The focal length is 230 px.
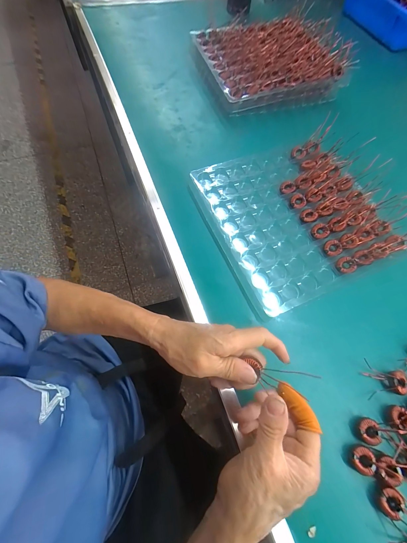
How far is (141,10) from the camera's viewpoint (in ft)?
2.126

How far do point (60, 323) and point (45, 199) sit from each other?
120.6 centimetres

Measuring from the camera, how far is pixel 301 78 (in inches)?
19.31

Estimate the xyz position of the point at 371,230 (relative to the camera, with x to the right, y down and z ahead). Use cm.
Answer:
(28.3, -7.0, 38.3)

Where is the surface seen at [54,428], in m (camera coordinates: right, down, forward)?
(-0.143, 0.150, 0.217)

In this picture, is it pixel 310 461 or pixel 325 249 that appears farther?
pixel 325 249

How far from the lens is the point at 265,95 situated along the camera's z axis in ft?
1.620

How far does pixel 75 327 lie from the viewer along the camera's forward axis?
30.5 cm

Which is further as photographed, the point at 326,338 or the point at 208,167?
the point at 208,167

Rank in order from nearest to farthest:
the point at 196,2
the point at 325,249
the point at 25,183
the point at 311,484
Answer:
the point at 311,484 → the point at 325,249 → the point at 196,2 → the point at 25,183

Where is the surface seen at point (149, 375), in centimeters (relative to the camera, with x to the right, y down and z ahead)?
(-10.3, 19.7, 43.4)

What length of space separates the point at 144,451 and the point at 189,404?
0.637m

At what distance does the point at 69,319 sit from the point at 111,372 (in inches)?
5.95

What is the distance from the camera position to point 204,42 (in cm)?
56.8

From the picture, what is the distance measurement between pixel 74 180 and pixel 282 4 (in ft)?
3.918

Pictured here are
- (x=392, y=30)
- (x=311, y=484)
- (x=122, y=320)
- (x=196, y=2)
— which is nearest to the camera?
(x=311, y=484)

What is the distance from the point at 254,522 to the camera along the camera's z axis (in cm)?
18.6

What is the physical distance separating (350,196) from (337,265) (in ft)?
0.465

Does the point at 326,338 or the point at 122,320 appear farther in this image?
the point at 326,338

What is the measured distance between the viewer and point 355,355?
12.39 inches

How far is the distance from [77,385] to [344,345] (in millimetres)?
374

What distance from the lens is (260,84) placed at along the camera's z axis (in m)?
0.487

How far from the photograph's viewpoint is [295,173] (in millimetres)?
453
